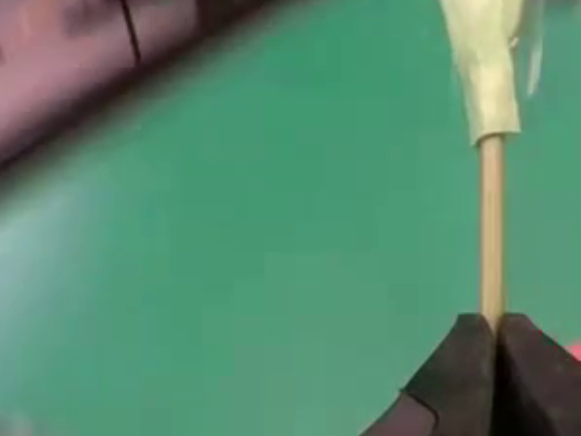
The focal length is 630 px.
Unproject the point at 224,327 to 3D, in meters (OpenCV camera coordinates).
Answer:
(-0.025, 0.044, 0.259)

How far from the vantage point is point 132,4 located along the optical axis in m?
2.722

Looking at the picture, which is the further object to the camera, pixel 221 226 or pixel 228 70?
pixel 228 70

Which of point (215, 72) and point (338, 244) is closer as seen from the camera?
point (338, 244)

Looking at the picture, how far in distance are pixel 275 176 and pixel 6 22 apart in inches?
102.80

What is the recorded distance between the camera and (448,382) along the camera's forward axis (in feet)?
0.245

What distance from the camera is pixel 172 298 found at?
0.901ft

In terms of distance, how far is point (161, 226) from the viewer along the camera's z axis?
0.313 m

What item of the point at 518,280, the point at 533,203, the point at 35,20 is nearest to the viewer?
the point at 518,280

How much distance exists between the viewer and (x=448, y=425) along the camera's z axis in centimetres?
6.4

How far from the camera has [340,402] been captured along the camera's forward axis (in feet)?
0.731

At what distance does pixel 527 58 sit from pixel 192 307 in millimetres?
290

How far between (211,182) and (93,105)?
3.92 inches

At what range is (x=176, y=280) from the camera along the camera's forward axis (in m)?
0.283

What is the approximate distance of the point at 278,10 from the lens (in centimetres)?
51.2

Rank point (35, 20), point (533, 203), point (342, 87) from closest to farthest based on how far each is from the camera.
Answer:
point (533, 203) → point (342, 87) → point (35, 20)

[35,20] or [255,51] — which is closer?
[255,51]

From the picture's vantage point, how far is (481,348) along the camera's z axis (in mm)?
85

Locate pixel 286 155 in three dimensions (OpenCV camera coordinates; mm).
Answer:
(0, -34, 349)

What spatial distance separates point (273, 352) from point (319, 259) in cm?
5.4

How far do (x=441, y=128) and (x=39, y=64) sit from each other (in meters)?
2.228

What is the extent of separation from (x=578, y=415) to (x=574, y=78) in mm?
379

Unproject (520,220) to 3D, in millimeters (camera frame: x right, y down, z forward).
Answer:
(109, 1, 285)
